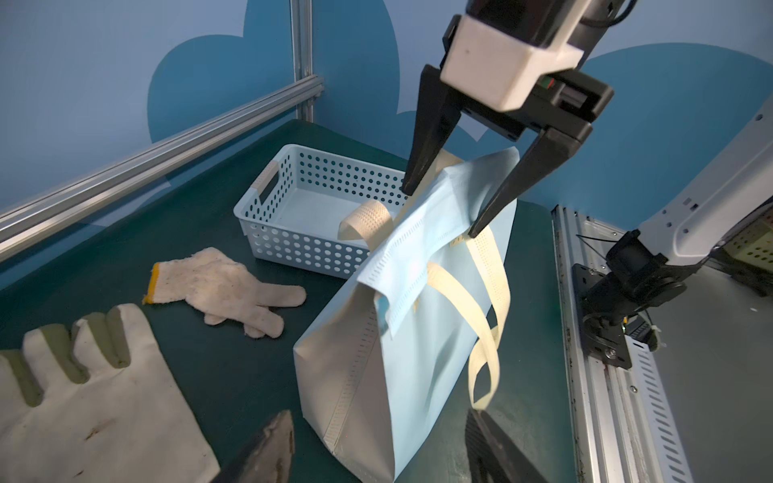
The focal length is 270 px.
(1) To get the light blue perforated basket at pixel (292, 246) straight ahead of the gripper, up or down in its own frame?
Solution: down
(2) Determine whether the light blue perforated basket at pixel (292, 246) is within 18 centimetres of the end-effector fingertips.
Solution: no
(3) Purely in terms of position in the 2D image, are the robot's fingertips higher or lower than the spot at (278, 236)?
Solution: lower
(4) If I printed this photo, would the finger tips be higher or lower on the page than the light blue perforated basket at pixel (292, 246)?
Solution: lower
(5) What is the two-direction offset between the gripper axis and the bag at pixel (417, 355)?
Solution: 2.6 centimetres right and 5.6 centimetres down
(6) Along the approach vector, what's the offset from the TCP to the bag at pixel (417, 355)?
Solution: 8.4 centimetres
